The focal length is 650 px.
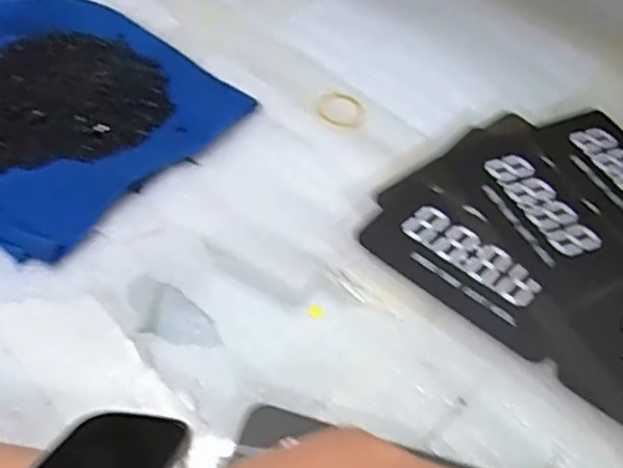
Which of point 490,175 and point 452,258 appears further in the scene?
point 490,175

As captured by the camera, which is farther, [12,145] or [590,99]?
[590,99]

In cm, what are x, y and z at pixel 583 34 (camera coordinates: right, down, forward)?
(18.6, -13.6, 44.1)

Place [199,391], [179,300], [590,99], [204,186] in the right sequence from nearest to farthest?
[199,391] < [179,300] < [204,186] < [590,99]

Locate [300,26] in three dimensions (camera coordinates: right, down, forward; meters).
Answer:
(-0.008, -0.144, 0.449)

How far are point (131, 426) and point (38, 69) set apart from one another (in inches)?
10.46

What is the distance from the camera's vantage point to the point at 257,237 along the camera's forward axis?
33.3 centimetres

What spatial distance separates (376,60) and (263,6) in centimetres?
9.8

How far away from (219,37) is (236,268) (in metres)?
0.191

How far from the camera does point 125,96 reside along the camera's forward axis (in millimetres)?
379

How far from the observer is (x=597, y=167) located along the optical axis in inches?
14.75

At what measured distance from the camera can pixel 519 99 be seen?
40.6cm

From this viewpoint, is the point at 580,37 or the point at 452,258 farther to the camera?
the point at 580,37

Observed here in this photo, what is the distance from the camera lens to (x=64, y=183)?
13.69 inches

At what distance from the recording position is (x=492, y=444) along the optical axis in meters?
0.272

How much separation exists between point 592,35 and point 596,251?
18.4 cm

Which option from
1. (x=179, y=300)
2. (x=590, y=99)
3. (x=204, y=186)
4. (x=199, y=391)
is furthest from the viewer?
(x=590, y=99)

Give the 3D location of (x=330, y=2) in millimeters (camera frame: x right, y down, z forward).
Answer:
(14, -170, 473)

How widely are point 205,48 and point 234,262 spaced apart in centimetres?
17.9

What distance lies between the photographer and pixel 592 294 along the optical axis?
31.9 centimetres

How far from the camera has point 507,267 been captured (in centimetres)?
32.8

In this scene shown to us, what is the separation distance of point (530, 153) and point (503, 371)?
0.469 ft

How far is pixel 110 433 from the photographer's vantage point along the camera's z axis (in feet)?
0.681
